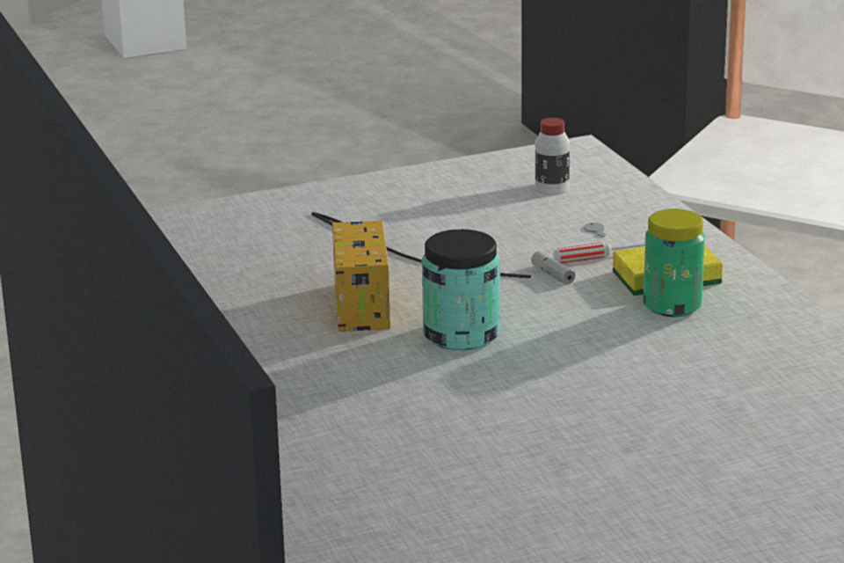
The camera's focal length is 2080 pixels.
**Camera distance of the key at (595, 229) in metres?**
about 2.55 meters

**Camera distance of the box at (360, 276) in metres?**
about 2.28 meters

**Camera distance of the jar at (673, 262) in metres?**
about 2.30 meters

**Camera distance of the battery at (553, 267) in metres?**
about 2.42 meters

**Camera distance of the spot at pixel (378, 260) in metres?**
about 2.29 meters

